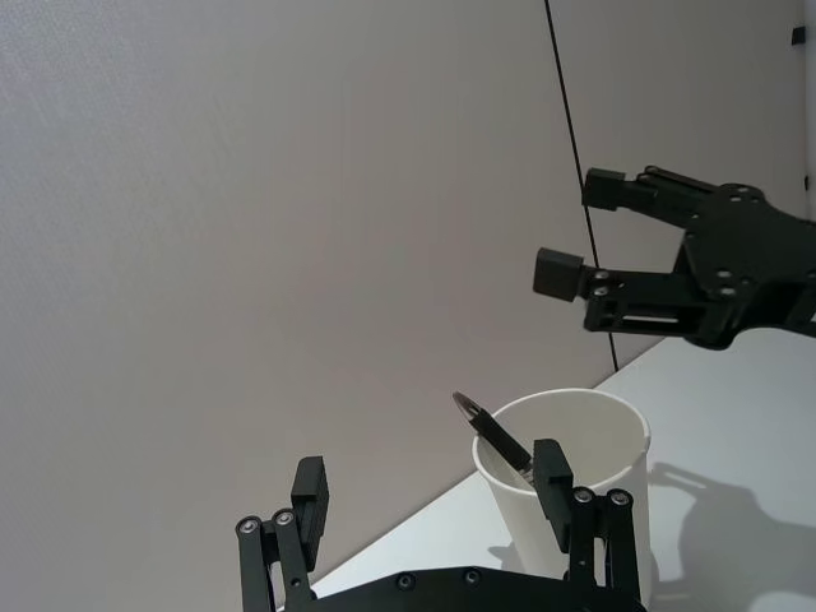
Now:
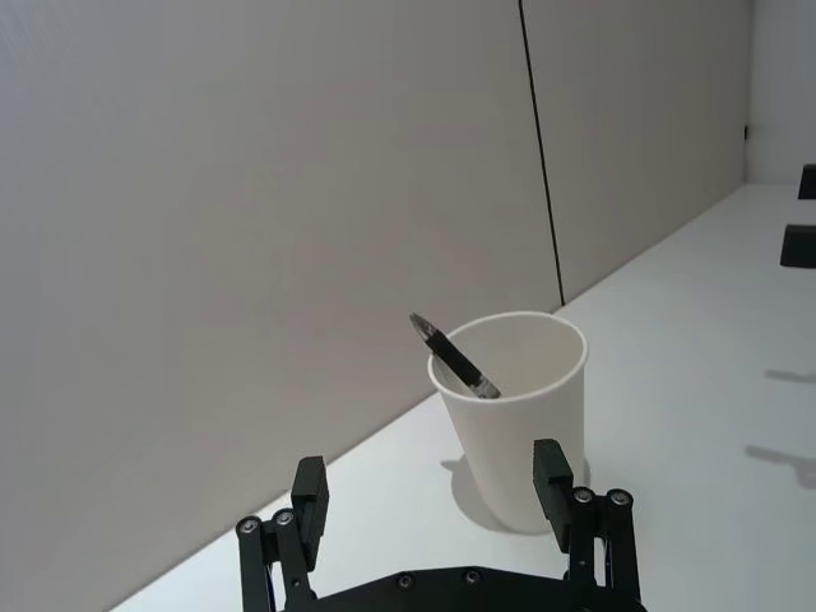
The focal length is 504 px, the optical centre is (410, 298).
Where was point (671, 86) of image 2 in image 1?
[720, 140]
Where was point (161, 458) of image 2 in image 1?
[190, 540]
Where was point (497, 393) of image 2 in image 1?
hidden
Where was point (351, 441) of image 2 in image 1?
[390, 521]
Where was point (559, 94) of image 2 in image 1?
[602, 155]
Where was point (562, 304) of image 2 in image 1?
[615, 369]
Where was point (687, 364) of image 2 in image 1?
[763, 441]
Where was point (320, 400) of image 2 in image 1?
[357, 477]
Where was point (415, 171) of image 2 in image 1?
[455, 237]
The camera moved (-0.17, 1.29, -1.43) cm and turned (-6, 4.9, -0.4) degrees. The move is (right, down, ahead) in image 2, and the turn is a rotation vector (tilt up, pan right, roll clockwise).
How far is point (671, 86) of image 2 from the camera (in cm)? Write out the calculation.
Match in image 1: (720, 140)
Lens distortion: small
Without the rotation = (720, 140) rotated by (6, -4.9, 0.4) degrees = (675, 91)
Disparity in y = 91 - 86 = 5 px, too small to triangulate
Depth by eye: about 56.9 cm
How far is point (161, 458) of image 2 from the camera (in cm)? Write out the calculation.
Match in image 1: (190, 540)
Lens distortion: small
Without the rotation = (190, 540) rotated by (6, -4.9, 0.4) degrees = (146, 485)
Disparity in y = 485 - 458 = 27 px
Pixels from centre = 485 - 298 = 187 px
Depth = (focal length * move down - pixels from centre * move ahead) / disparity = (504 * 1.29 - 187 * (-1.43)) / 27 = (650.16 - (-267.41)) / 27 = 917.57 / 27 = 34.0 cm
